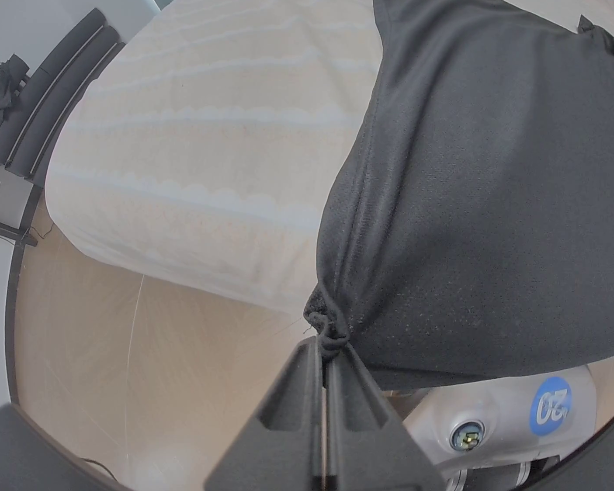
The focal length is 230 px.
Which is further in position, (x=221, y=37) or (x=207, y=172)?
(x=221, y=37)

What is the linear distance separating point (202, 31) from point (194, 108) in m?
0.199

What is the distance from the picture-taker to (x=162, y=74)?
0.221 meters

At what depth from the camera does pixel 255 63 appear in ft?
0.606

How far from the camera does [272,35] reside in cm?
19.4

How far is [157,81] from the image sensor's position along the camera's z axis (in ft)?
0.718

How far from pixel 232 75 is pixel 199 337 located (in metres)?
0.628

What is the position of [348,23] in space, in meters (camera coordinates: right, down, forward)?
(0.041, -0.241, 0.176)

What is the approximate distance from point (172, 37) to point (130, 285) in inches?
29.77

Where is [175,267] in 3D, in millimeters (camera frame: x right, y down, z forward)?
(-126, 23, 202)

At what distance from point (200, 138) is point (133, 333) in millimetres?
780

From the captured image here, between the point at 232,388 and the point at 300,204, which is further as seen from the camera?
the point at 232,388

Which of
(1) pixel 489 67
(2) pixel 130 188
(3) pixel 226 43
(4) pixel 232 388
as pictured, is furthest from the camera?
(4) pixel 232 388

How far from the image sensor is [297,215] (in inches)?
5.59

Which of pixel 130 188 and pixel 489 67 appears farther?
pixel 130 188

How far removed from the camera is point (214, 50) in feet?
0.688

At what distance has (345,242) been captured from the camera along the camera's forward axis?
4.41 inches

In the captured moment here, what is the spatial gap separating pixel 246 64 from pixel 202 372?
0.692 metres

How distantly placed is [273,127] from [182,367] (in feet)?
2.278

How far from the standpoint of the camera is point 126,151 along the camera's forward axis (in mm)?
191

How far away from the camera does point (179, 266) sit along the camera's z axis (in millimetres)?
197

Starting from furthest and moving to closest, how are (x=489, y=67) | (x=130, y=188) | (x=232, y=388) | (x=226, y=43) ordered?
1. (x=232, y=388)
2. (x=226, y=43)
3. (x=130, y=188)
4. (x=489, y=67)

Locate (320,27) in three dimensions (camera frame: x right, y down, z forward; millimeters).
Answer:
(10, -237, 181)
